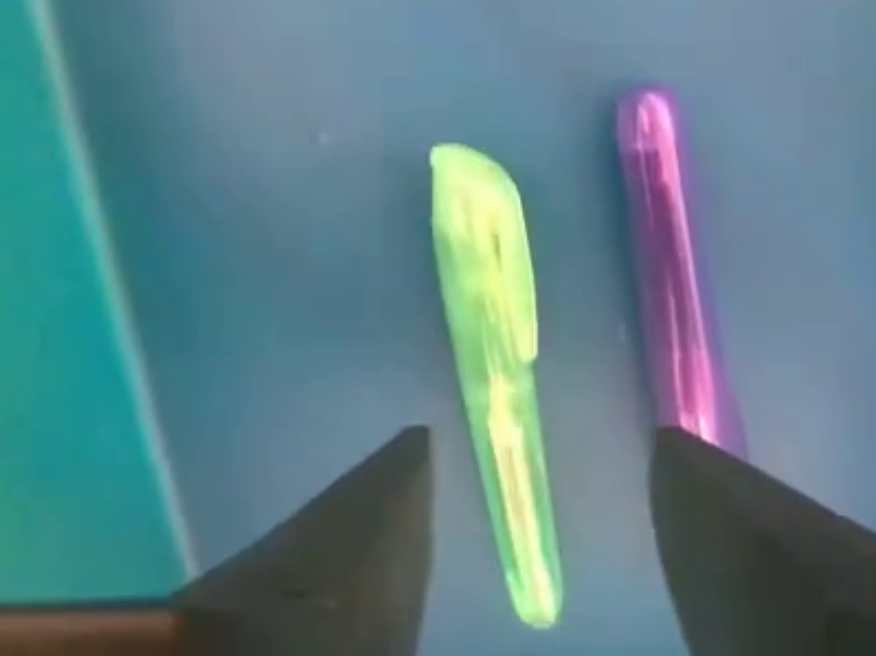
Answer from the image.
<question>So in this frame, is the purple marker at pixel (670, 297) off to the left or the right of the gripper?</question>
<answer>right</answer>
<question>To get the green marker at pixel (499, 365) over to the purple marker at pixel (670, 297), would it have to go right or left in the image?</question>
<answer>right</answer>
